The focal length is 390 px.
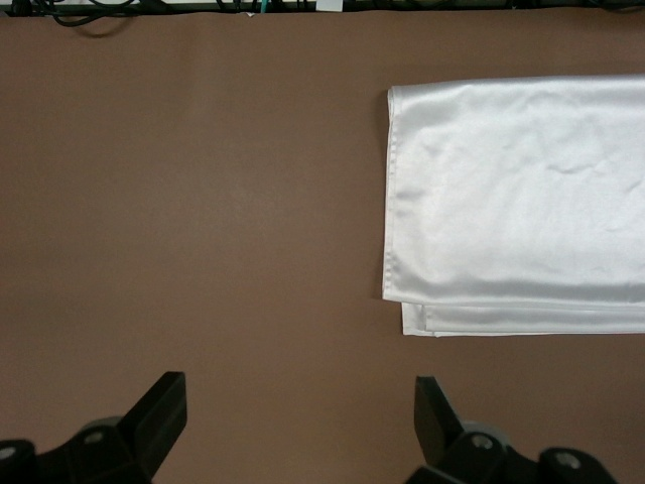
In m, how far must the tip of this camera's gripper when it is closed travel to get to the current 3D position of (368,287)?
0.420

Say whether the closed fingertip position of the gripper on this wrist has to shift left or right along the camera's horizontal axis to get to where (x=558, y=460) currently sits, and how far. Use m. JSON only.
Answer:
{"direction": "right", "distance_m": 0.069}

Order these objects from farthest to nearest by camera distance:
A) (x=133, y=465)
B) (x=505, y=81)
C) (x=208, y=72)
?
(x=208, y=72), (x=505, y=81), (x=133, y=465)

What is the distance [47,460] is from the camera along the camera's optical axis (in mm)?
103

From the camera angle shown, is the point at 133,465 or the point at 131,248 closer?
the point at 133,465

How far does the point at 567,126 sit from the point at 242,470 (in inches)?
27.57

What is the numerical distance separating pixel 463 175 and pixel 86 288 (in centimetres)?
59.8

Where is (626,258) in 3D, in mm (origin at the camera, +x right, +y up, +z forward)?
(423, -17, 545)

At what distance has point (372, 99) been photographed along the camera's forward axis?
56.6 centimetres

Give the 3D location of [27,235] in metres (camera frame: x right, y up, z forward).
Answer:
(-0.470, 0.017, 0.610)

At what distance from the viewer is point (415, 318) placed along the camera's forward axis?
1.874 feet

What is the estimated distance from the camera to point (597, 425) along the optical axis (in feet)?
1.846

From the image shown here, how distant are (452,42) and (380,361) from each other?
1.555 ft

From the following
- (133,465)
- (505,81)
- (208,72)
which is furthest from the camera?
(208,72)

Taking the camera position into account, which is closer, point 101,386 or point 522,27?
point 522,27

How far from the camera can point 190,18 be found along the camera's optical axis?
0.579 metres

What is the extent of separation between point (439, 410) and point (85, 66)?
701 mm

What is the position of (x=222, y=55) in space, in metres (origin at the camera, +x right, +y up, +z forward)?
(-0.154, 0.284, 0.578)

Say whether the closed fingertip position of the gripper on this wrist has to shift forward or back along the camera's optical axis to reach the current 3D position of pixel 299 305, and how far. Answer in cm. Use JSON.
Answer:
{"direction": "forward", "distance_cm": 42.2}

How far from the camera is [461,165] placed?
1.828ft

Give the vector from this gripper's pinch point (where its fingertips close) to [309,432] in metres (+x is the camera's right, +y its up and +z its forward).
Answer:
(-0.014, -0.221, 0.429)

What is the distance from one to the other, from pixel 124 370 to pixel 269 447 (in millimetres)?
256

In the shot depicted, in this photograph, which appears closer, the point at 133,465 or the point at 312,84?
the point at 133,465

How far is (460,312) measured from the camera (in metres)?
0.560

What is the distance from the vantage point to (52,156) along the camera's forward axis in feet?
1.975

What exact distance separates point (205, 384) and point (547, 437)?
518mm

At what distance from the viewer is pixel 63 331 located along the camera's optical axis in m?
0.612
